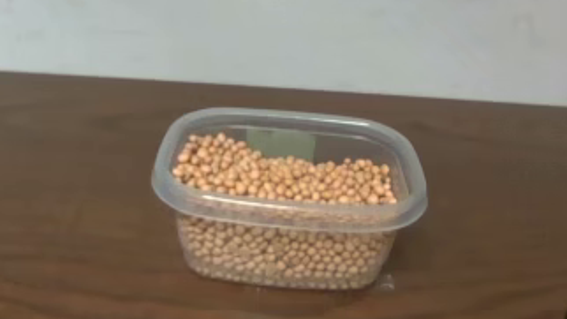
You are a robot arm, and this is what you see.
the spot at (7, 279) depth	33.9 cm
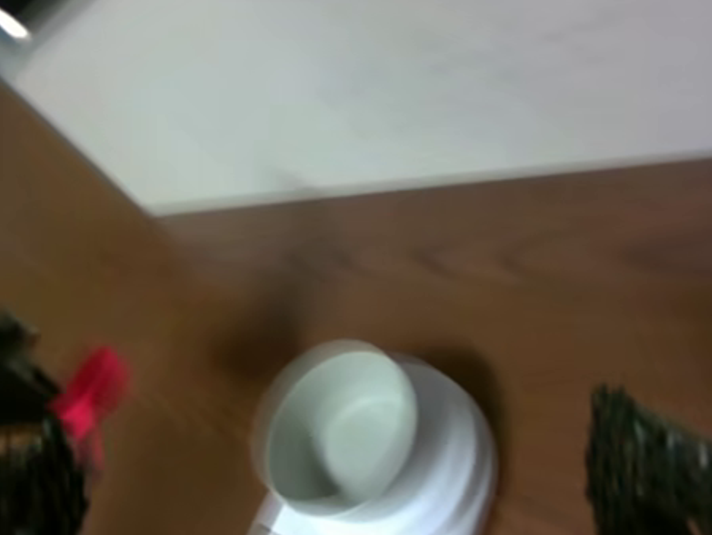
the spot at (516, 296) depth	44.6 cm
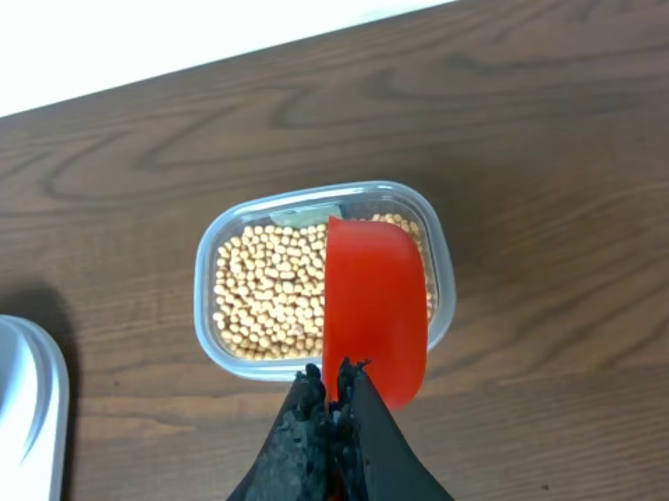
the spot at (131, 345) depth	35.9 cm
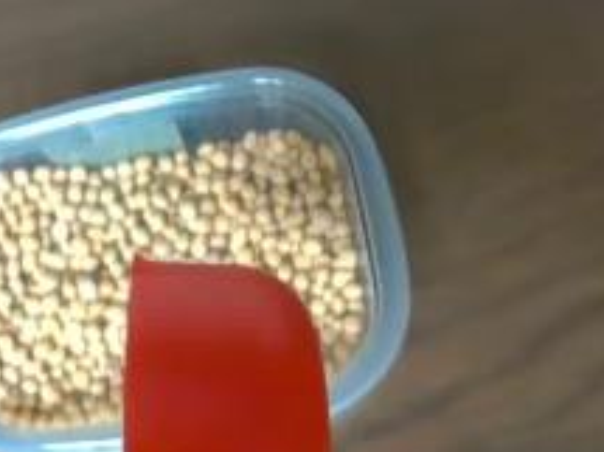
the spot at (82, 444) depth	27.7 cm
